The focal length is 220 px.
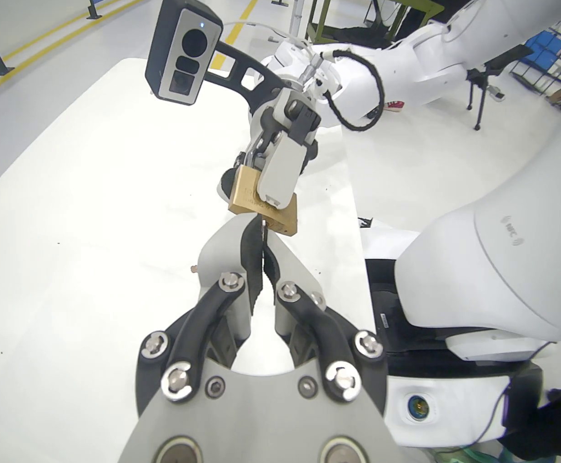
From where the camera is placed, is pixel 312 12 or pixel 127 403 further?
pixel 312 12

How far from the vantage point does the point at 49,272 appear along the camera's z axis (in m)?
0.23

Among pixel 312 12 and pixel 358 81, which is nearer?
pixel 358 81

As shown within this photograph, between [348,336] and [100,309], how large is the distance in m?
0.28

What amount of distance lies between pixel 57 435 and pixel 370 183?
1658 millimetres

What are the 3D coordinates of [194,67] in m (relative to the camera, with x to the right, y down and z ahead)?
(-0.064, -0.121, 0.154)

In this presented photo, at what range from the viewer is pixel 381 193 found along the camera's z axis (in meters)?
1.48

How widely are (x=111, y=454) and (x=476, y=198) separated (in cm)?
231.7

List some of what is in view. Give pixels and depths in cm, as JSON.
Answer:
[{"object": "lock", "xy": [245, 196], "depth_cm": 12.4}, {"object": "key", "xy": [264, 225], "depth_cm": 12.9}]

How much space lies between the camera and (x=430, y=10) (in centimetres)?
125.0

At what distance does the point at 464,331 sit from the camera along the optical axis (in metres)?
0.33

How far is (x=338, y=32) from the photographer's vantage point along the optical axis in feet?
4.66

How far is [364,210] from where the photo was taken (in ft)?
4.43

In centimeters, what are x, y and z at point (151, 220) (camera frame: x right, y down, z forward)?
(-18.6, -1.6, 30.2)

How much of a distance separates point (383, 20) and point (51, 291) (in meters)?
2.91

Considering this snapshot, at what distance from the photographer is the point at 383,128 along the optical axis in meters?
1.95

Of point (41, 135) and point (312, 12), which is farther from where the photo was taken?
point (312, 12)

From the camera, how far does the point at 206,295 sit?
83 millimetres
